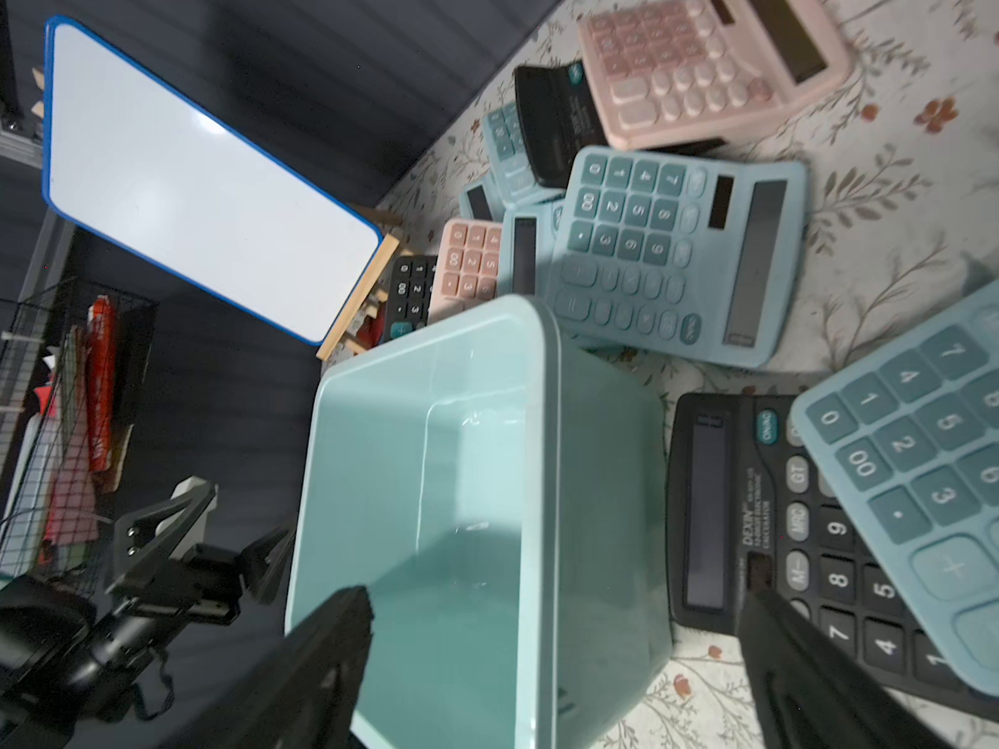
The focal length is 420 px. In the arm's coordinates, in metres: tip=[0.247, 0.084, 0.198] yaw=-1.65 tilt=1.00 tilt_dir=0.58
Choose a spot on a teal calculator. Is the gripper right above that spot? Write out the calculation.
Teal calculator: pixel (521, 190)
Where the gripper would land: (791, 548)
Error right in the image ≈ -0.159 m
Error up in the image ≈ 0.247 m
Image right, in the arm's axes = (cos(yaw), sin(yaw)) = (cos(-1.65), sin(-1.65)) = (-0.079, -0.997)
Image up, in the arm's axes = (-sin(yaw), cos(yaw)) = (0.997, -0.079)
Move = error right × image right + error up × image up = -0.159 × (-0.079, -0.997) + 0.247 × (0.997, -0.079) = (0.259, 0.139) m
Goal = tip + move = (0.247, 0.084) + (0.259, 0.139) = (0.506, 0.223) m
Distance to move = √(0.259² + 0.139²) = 0.294 m
Lined up (within 0.02 m)? 0.294 ≥ 0.02, so no
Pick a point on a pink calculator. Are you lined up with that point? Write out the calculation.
Pink calculator: pixel (697, 69)
Where the gripper would land: (791, 548)
Error right in the image ≈ -0.013 m
Error up in the image ≈ 0.266 m
Image right, in the arm's axes = (cos(yaw), sin(yaw)) = (cos(-1.65), sin(-1.65)) = (-0.079, -0.997)
Image up, in the arm's axes = (-sin(yaw), cos(yaw)) = (0.997, -0.079)
Move = error right × image right + error up × image up = -0.013 × (-0.079, -0.997) + 0.266 × (0.997, -0.079) = (0.266, -0.008) m
Goal = tip + move = (0.247, 0.084) + (0.266, -0.008) = (0.513, 0.076) m
Distance to move = √(0.266² + (-0.008)²) = 0.266 m
Lined up (within 0.02 m)? 0.266 ≥ 0.02, so no
